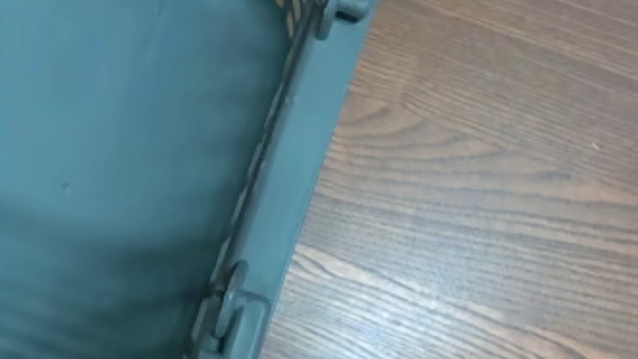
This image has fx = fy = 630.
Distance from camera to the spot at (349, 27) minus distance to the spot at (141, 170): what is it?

-0.231m.

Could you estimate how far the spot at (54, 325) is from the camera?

0.394m.

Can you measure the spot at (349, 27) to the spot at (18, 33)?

0.332m.

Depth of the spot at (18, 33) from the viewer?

0.436m.

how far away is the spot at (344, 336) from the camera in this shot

0.438m.

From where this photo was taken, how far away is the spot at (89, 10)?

0.446m.

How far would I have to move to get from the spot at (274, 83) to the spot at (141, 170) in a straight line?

0.111m.

